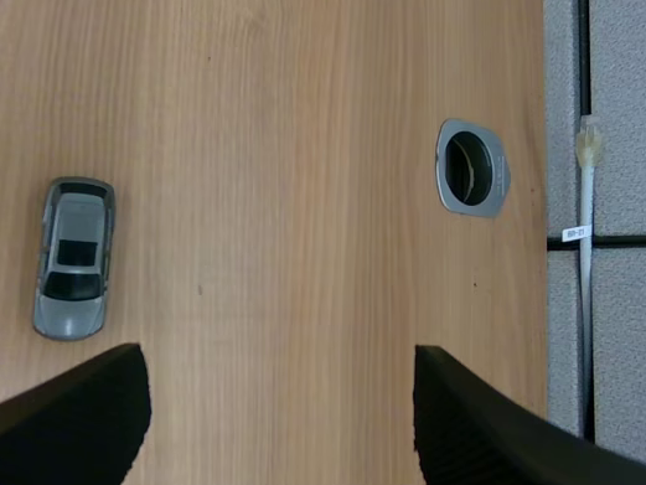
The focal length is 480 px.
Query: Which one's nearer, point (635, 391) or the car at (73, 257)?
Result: the car at (73, 257)
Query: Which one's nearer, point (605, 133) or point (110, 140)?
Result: point (110, 140)
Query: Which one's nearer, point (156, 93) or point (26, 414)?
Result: point (26, 414)
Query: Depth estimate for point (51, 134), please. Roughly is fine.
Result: about 8in
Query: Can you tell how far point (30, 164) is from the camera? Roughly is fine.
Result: about 8in
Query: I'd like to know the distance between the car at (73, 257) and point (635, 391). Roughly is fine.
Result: about 16in
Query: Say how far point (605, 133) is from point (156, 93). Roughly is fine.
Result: about 14in
